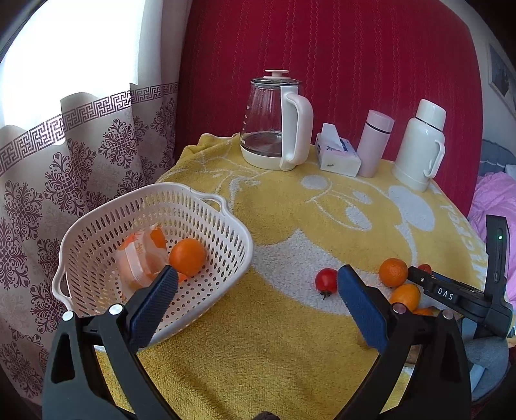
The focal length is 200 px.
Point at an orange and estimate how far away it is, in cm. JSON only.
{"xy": [188, 256], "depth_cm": 19.0}
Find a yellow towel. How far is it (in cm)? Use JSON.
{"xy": [290, 355], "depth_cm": 14.4}
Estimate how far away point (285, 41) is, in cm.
58.9
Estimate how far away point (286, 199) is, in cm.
31.9
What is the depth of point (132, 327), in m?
0.058
